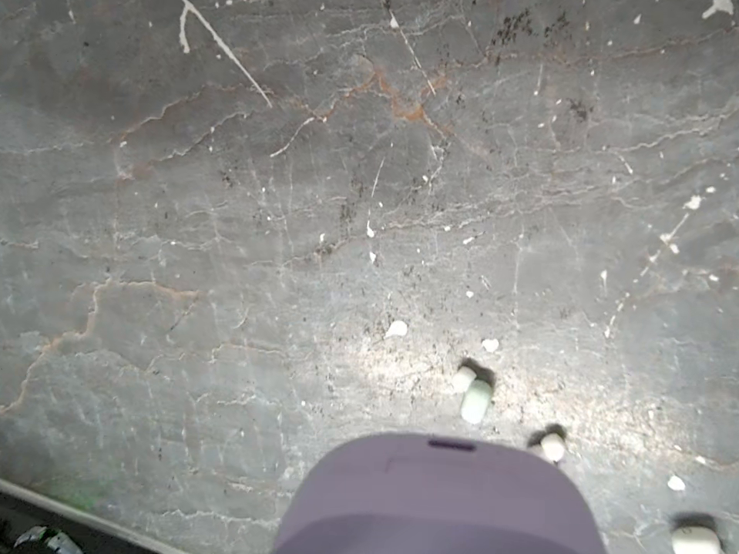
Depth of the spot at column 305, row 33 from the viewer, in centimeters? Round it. 27cm.
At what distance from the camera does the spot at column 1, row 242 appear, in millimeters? 389mm.
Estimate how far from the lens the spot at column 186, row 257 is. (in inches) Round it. 13in.
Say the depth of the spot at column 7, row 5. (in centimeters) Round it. 34cm.
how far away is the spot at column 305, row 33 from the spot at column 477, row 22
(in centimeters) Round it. 9cm.
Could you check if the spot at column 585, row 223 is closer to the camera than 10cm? Nope.
